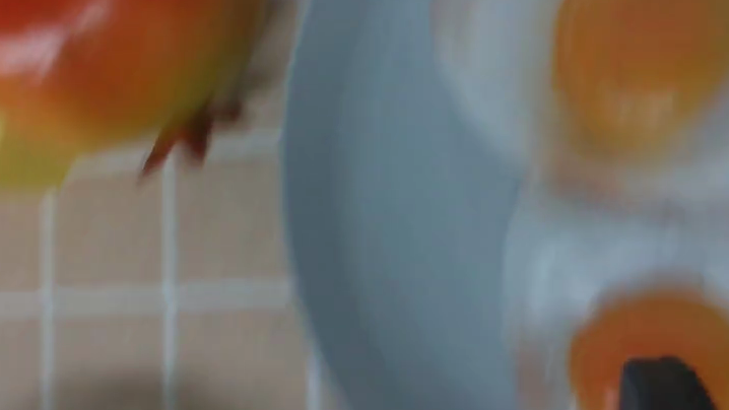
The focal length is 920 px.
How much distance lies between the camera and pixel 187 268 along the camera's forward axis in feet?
0.86

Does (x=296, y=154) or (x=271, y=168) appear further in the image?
(x=271, y=168)

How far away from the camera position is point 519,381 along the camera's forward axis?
0.20 meters

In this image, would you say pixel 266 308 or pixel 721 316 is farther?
pixel 266 308

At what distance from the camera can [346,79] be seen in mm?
226

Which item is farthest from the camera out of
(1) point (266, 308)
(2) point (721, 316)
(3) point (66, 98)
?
(1) point (266, 308)

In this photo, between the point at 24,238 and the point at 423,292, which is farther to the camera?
the point at 24,238

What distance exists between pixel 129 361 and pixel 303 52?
0.360 ft

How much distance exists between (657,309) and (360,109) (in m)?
0.09

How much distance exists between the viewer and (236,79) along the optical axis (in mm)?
241

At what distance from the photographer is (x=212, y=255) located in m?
0.26

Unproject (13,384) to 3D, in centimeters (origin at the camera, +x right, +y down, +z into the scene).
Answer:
(-11.0, 5.6, 29.5)

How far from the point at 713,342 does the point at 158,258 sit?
156 millimetres

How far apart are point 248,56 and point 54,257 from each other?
99 millimetres

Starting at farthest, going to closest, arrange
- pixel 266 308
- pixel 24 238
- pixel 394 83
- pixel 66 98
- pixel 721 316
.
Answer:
pixel 24 238 → pixel 266 308 → pixel 394 83 → pixel 66 98 → pixel 721 316

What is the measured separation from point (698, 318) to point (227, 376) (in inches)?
5.06

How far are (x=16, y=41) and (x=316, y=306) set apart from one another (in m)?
0.09

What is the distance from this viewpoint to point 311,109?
0.739 ft

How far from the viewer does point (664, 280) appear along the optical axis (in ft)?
0.60

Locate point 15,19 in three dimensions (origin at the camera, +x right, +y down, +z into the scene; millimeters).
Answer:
(-71, -38, 191)

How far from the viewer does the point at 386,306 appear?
22.4cm

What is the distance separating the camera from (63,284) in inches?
11.27

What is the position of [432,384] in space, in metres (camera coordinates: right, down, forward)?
(0.016, 0.043, 0.218)
